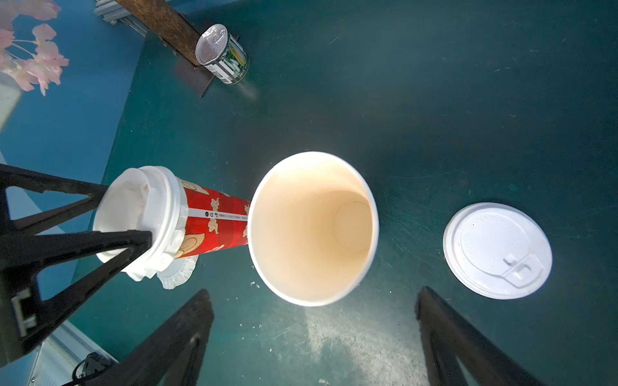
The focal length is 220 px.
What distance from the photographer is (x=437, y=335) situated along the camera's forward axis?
8.3 cm

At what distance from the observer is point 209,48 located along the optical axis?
1.279ft

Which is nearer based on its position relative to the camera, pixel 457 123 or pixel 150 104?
pixel 457 123

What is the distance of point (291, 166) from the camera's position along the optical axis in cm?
15.3

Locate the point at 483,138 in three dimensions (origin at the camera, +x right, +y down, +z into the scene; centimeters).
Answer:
(20.8, -4.8, 25.7)

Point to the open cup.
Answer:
(313, 227)

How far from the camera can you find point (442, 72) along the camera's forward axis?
0.951 feet

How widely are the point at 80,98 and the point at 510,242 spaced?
2.763ft

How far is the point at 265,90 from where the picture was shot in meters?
0.40

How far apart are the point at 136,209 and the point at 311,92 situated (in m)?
0.28

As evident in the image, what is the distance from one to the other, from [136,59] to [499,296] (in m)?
0.89

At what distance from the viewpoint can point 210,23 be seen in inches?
20.05

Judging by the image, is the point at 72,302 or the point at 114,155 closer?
the point at 72,302

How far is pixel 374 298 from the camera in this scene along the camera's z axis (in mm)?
267

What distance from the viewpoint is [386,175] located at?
0.29 metres

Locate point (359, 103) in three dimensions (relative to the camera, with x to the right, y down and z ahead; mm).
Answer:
(76, -109, 325)

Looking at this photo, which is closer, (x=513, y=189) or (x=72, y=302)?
(x=72, y=302)

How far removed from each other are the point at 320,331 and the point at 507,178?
0.28m
